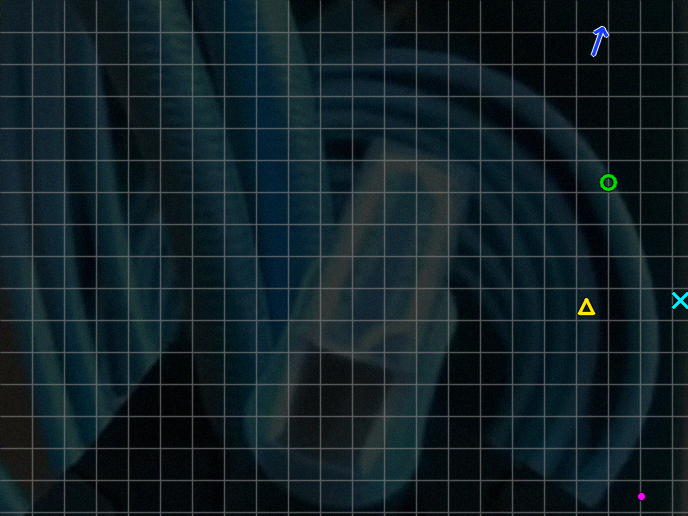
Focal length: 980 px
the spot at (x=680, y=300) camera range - 24.4 centimeters
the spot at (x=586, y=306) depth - 24.7 centimeters
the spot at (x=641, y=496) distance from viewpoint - 25.1 centimeters
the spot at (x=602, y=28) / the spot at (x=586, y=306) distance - 7.2 centimeters
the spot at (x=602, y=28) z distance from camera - 26.3 centimeters
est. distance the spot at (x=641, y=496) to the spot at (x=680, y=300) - 4.8 centimeters
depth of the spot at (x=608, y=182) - 24.0 centimeters
